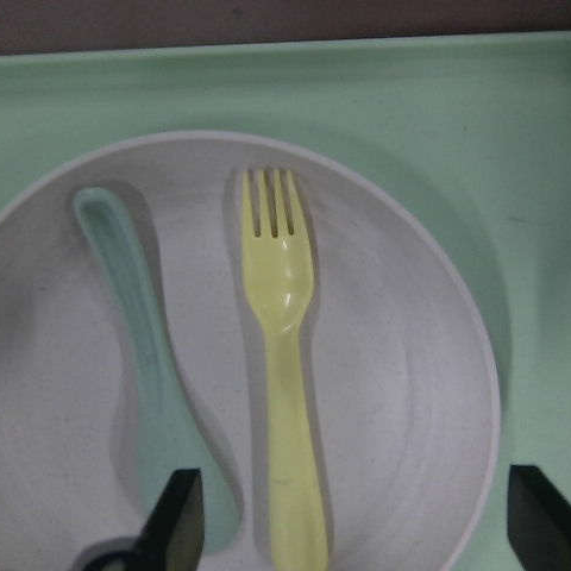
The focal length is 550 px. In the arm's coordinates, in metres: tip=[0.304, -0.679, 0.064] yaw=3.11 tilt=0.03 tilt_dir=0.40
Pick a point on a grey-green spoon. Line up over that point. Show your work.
Grey-green spoon: pixel (149, 358)
Spot straight below the gripper: (347, 421)
Offset right in the picture ≈ -0.074 m
Offset up in the picture ≈ 0.028 m
Picture right, in the arm's axes = (cos(yaw), sin(yaw)) = (cos(3.11), sin(3.11)) = (-1.000, 0.032)
Picture up, in the arm's axes = (-sin(yaw), cos(yaw)) = (-0.032, -1.000)
Move = offset right × picture right + offset up × picture up = -0.074 × (-1.000, 0.032) + 0.028 × (-0.032, -1.000) = (0.073, -0.030) m
Goal = tip + move = (0.304, -0.679) + (0.073, -0.030) = (0.377, -0.709) m
Length of the move = √(0.073² + (-0.030)²) = 0.079 m
Lined up already (within 0.02 m)? 0.079 ≥ 0.02, so no
